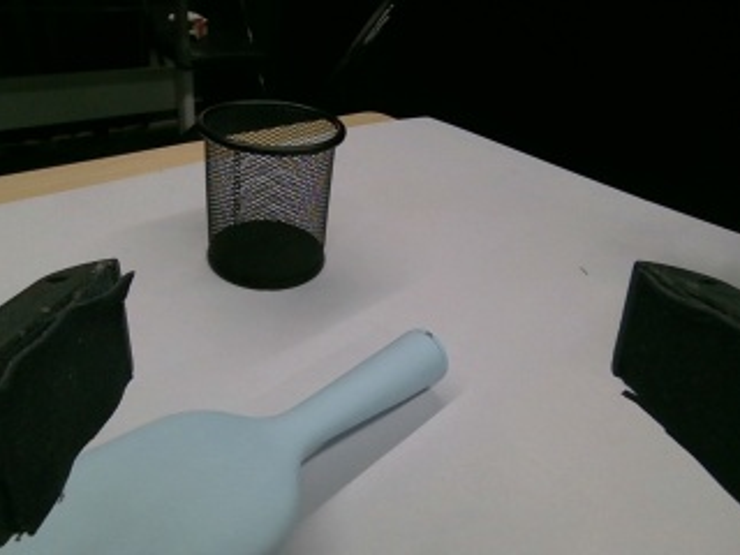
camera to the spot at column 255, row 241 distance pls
around 308 millimeters

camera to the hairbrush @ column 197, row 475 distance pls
around 172 millimeters

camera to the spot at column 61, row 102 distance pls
around 1499 millimeters

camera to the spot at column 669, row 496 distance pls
around 244 millimeters

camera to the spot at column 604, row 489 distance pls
around 242 millimeters

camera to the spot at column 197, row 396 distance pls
around 247 millimeters

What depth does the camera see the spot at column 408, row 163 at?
around 548 millimeters

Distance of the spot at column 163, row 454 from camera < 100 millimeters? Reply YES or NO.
NO

